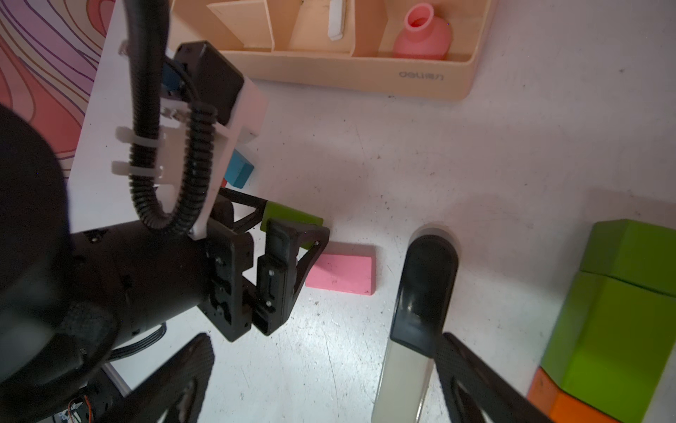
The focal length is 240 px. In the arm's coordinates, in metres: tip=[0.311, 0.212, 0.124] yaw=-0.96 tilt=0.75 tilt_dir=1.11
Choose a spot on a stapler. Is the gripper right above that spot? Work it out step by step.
Stapler: pixel (423, 285)
Where the gripper would land: (384, 300)
Offset right in the picture: about 0.033 m
Offset up in the picture: about 0.018 m
Picture right, in the arm's axes = (cos(yaw), sin(yaw)) = (cos(-0.96), sin(-0.96)) = (0.574, -0.819)
Picture up, in the arm's axes = (-sin(yaw), cos(yaw)) = (0.819, 0.574)
Move = offset right * picture right + offset up * picture up = 0.033 * (0.574, -0.819) + 0.018 * (0.819, 0.574) = (0.034, -0.017) m
New position = tip + move = (0.311, 0.212) + (0.034, -0.017) = (0.345, 0.195) m
Distance to move = sqrt(0.034^2 + (-0.017)^2) = 0.038 m
Lined up (within 0.02 m)? 0.038 >= 0.02, so no
